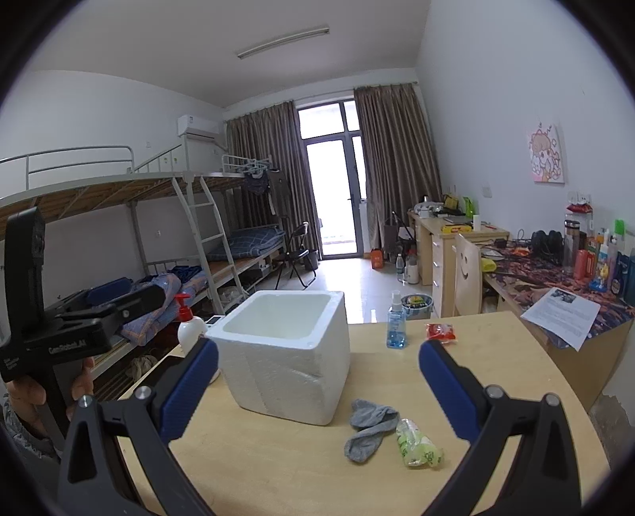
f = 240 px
Prompt: depth check: the spot at pixel [479, 230] beyond the spot at pixel [213, 411]?
Response: Yep

Prompt: The spot at pixel [272, 76] — depth?
Response: Its depth is about 281 centimetres.

Prompt: Determine whether the spot at pixel [361, 76] is positioned at a distance of less than 100 centimetres from the camera.
Response: Nope

Prompt: From this vantage point, how far off is the spot at pixel [358, 206]?
Response: Roughly 377 centimetres.

Prompt: Is the spot at pixel [417, 308] nearer than 300 centimetres to the camera or not?
Response: Yep

